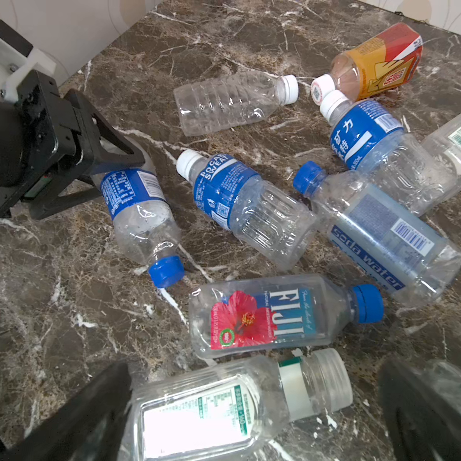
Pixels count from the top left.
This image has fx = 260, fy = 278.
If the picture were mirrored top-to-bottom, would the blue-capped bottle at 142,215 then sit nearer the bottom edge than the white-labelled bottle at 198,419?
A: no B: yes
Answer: B
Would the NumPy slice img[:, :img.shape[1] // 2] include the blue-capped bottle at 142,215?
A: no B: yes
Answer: B
